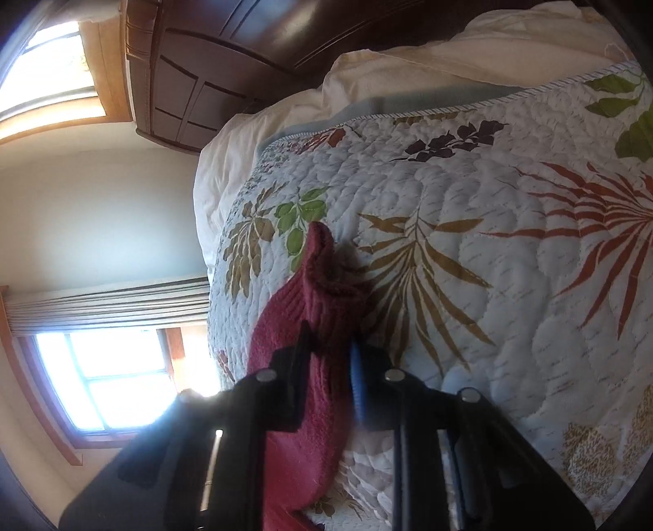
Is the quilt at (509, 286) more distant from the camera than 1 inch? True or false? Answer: True.
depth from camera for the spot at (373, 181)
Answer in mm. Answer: Around 145 millimeters.
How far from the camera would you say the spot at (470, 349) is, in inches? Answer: Around 2.8 inches.
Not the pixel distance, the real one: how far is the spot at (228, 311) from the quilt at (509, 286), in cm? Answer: Around 25.1 centimeters.
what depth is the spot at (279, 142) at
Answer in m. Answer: Around 0.394 meters.
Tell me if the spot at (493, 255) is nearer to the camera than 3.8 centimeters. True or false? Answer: False.
